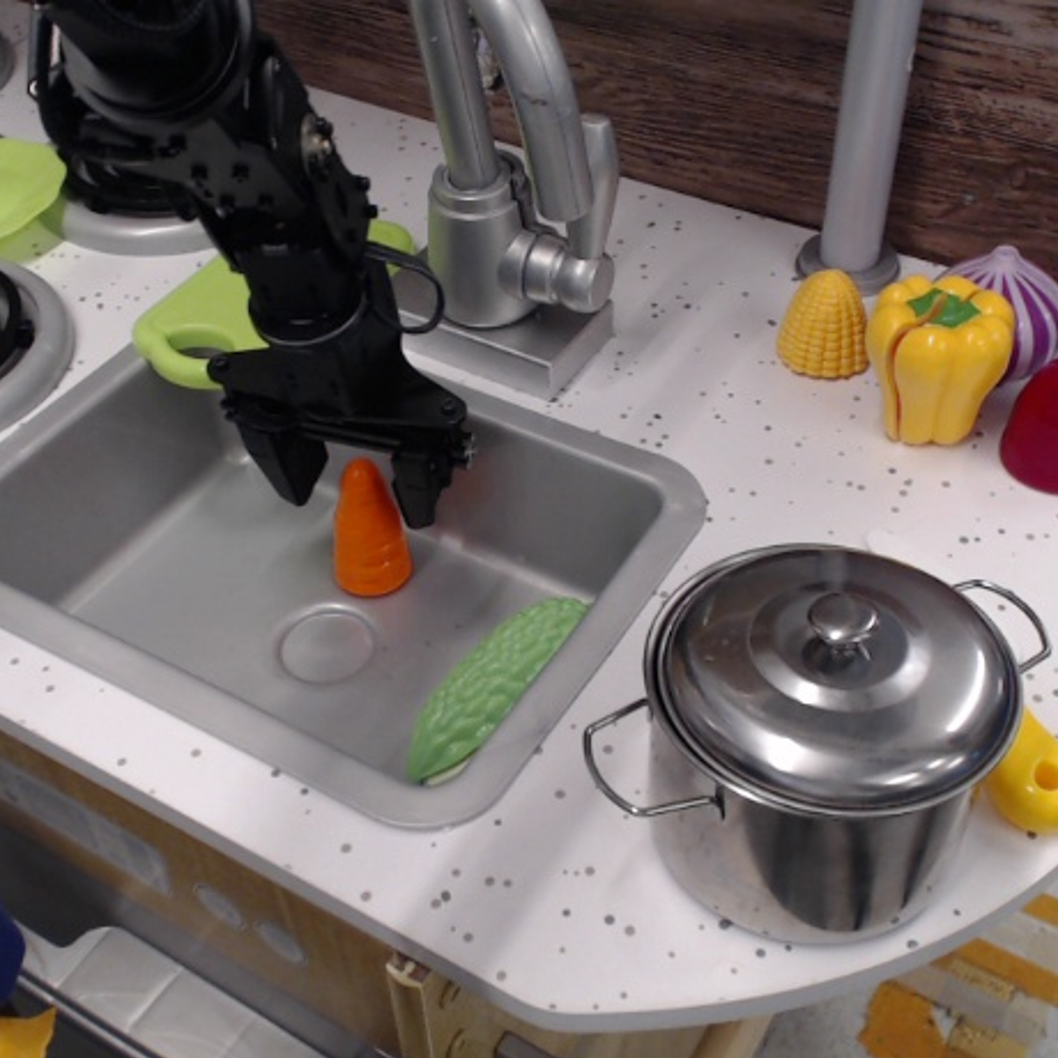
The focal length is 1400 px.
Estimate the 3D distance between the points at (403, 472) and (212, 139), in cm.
17.3
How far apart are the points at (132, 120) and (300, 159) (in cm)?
6.6
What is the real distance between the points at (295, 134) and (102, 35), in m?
0.094
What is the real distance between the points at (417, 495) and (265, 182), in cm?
15.5
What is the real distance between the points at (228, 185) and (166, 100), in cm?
6.7
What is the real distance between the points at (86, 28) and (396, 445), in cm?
22.6
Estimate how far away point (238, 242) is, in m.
0.450
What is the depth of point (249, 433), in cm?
53.5
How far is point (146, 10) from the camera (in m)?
0.313
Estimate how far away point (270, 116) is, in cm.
39.3
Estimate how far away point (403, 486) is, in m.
0.530
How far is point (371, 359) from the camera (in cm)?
51.0
